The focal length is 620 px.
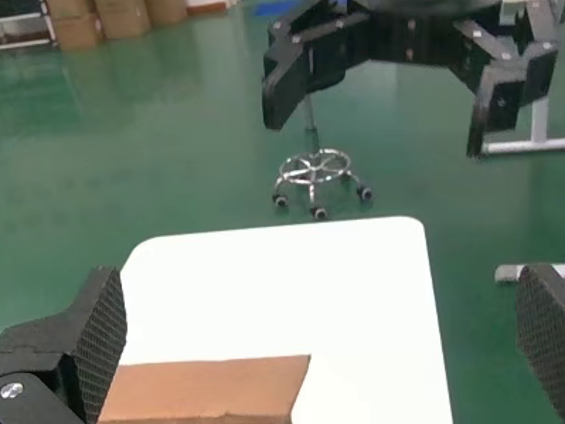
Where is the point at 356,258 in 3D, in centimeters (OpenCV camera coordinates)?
(12.9, 8.3, 107.8)

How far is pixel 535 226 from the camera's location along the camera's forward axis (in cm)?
235.7

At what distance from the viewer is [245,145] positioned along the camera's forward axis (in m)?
3.482

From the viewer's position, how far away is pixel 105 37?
5423mm

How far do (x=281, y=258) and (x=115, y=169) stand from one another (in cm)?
247.0

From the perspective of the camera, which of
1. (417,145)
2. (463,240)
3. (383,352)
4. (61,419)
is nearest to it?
(61,419)

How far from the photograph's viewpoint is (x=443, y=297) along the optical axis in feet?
6.773

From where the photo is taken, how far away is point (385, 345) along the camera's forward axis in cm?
88.6

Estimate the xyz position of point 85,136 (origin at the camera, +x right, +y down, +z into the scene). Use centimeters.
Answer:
(-121.2, -45.9, 381.8)

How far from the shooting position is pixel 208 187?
310.4 cm

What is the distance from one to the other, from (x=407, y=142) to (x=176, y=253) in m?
2.063

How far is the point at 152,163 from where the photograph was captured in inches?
133.71

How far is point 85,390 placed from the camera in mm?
123

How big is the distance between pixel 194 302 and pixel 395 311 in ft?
1.157

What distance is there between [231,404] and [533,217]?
2.184 m

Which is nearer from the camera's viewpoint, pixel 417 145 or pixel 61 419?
pixel 61 419

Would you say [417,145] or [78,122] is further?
[78,122]

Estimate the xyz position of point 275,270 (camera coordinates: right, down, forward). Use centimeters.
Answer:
(-1.3, 10.5, 110.1)

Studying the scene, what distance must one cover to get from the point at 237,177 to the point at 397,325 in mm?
2313

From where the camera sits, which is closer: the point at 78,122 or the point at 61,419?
the point at 61,419

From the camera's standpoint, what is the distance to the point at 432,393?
2.592 feet

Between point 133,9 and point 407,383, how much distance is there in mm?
5075

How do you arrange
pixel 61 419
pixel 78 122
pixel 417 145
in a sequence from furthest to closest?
pixel 78 122, pixel 417 145, pixel 61 419
